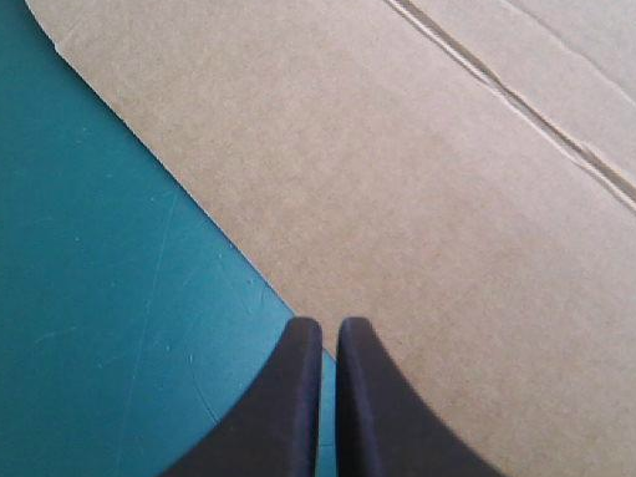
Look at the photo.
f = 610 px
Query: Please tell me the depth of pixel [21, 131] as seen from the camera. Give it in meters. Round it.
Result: Maybe 0.24 m.
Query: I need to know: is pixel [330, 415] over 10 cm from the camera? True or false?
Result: true
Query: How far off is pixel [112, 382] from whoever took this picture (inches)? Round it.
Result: Looks like 8 in.
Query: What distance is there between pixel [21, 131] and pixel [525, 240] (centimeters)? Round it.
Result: Somewhere around 19 cm.
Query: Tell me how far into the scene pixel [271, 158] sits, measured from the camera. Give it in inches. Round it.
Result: Looks like 9 in.
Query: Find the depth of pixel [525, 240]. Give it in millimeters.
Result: Roughly 205 mm from the viewpoint.
